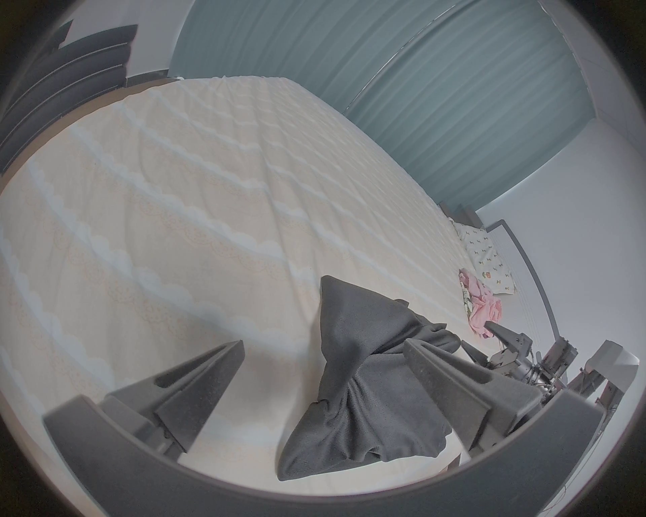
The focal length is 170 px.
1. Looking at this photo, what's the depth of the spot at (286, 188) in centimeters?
roughly 23.4 cm
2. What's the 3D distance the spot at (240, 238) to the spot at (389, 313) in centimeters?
roughly 17.4 cm
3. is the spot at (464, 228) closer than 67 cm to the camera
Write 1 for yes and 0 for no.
0
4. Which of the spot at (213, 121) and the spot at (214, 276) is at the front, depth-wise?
the spot at (214, 276)
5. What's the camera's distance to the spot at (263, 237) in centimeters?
roughly 17.5 cm
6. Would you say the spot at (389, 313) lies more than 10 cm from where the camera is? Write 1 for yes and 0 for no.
1
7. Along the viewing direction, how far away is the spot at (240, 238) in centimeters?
roughly 16.1 cm
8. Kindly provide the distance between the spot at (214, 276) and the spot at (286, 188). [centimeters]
roughly 15.9 cm
